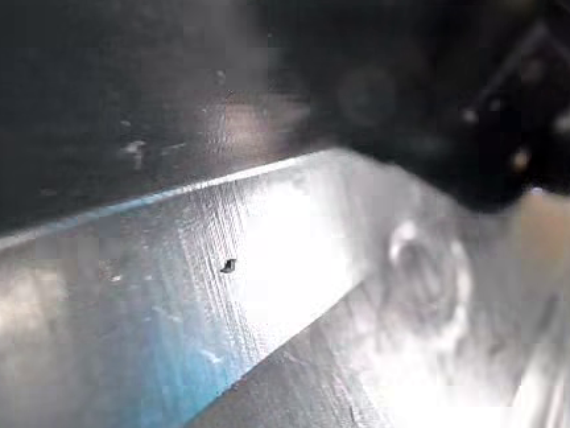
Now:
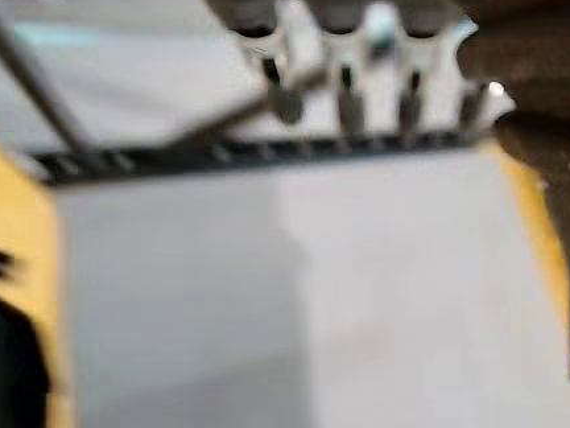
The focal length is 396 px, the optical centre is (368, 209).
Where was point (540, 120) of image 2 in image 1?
on the gripper
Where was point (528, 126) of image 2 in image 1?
on the gripper
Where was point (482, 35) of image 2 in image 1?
on the gripper
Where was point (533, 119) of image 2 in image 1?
on the gripper
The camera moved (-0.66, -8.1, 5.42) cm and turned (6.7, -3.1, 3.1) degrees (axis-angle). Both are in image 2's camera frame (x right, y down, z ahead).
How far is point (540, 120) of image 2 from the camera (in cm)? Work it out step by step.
Match in image 1: it moves with the camera, so can't triangulate
Depth by eye ≈ 6.2 cm
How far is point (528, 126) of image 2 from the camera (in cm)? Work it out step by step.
Match in image 1: it moves with the camera, so can't triangulate
Depth by eye ≈ 6.4 cm
